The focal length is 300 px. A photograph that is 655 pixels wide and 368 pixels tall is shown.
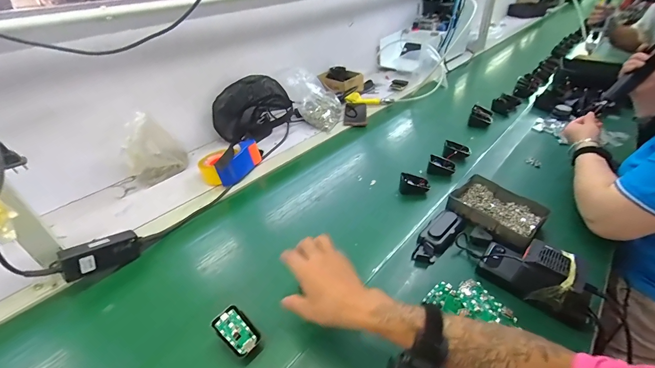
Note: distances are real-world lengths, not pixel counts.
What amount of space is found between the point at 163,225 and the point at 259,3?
1.32 m

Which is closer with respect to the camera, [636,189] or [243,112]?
[636,189]

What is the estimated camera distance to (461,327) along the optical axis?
1.140 ft

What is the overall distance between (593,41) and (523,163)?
1155 millimetres

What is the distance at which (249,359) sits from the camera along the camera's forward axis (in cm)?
42.0

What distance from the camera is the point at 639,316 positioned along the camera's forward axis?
59.0cm

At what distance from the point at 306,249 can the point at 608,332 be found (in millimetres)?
703

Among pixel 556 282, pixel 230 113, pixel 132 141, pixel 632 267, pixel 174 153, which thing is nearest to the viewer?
pixel 556 282

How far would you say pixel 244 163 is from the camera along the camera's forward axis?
777 millimetres

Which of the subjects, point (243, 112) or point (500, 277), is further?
point (243, 112)

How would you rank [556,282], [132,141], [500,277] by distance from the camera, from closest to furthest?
[556,282]
[500,277]
[132,141]

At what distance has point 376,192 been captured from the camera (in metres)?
0.79

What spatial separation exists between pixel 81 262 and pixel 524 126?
45.99 inches

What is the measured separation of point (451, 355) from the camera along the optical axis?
0.33 m

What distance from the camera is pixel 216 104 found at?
870 millimetres

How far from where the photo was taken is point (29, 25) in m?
0.57

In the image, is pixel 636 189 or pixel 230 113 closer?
pixel 636 189

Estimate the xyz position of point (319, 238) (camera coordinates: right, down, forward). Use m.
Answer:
(-0.012, 0.083, 0.451)

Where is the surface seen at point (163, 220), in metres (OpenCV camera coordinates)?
(-0.368, 0.081, 0.675)

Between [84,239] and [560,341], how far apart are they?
889mm

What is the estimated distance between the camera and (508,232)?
1.796 feet

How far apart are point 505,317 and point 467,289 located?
60mm

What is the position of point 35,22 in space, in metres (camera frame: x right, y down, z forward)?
(-0.559, -0.308, 0.573)
